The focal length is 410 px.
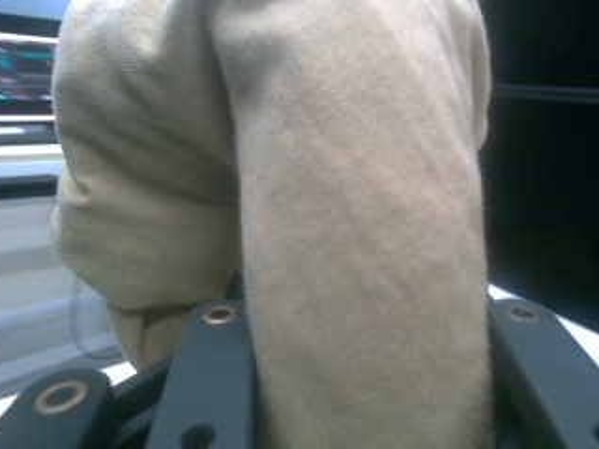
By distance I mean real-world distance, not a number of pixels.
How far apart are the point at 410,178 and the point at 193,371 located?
1.75 inches

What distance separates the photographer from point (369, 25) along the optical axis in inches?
2.49

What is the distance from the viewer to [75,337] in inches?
53.32

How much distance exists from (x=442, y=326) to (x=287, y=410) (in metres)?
0.027

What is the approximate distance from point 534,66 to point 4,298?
5.098ft

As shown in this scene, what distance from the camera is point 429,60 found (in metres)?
0.066

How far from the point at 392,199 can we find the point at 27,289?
147.6 centimetres

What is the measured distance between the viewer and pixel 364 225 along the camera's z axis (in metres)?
0.060

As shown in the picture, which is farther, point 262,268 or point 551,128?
point 551,128

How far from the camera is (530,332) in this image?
6.9 cm

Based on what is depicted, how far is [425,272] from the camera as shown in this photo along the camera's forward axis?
61mm

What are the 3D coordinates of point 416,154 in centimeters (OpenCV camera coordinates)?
(1.8, -1.1, 6.3)

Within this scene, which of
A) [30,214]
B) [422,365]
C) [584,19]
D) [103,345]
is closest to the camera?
[422,365]

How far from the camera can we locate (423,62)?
0.065 m

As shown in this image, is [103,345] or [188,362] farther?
[103,345]

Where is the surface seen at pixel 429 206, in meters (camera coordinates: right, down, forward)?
(0.020, -0.003, 0.062)

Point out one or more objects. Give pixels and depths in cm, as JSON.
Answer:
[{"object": "cloth", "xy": [334, 188], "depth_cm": 6.1}]

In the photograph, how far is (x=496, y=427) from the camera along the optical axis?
0.065m
